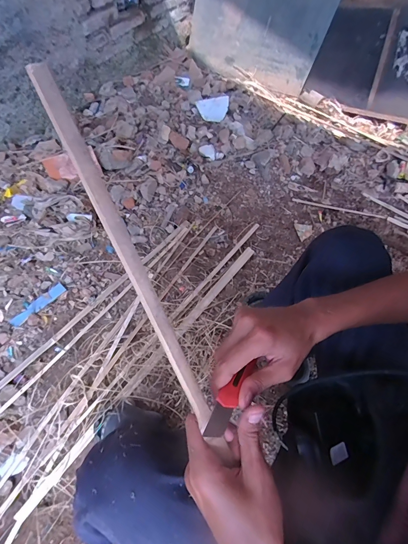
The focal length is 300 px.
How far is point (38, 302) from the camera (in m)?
1.007
